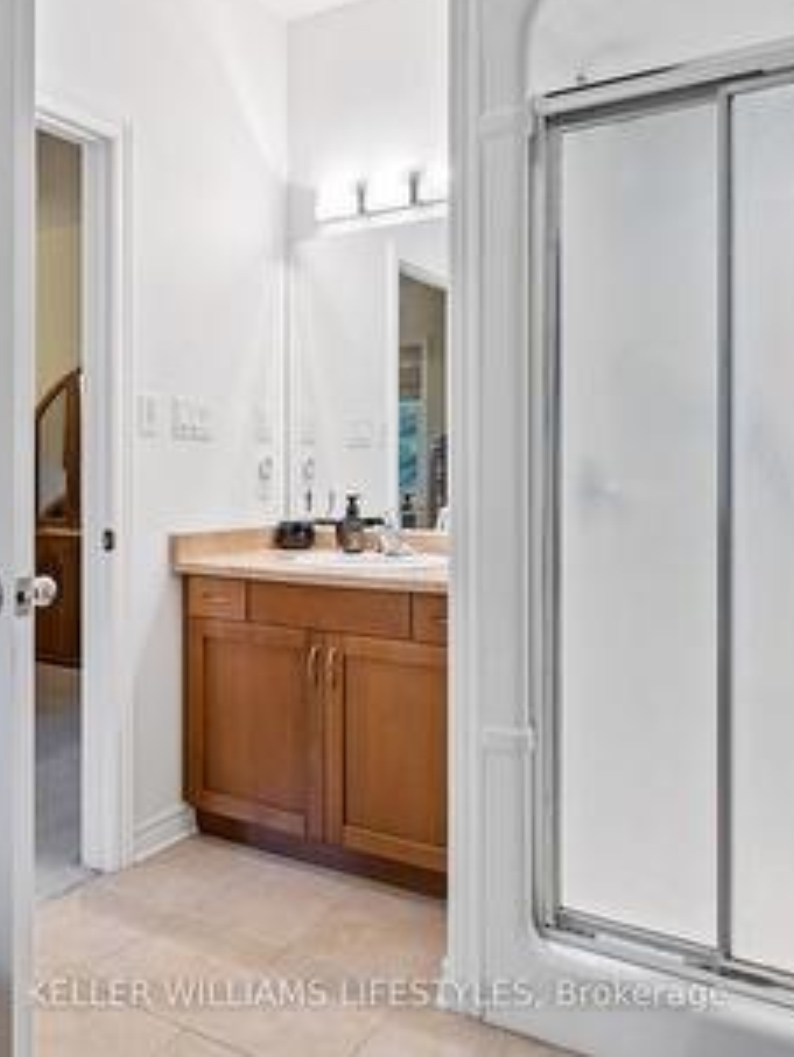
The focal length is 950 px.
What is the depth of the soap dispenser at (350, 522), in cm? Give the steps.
Endpoints: (347, 492), (353, 554)
Real span ≈ 20.3 cm
Span in pixels = √((353 − 347)² + (554 − 492)²) = 62 px
Distance = focal length × real span ÷ span in pixels = 950 × 20.3 ÷ 62 = 311.0 cm
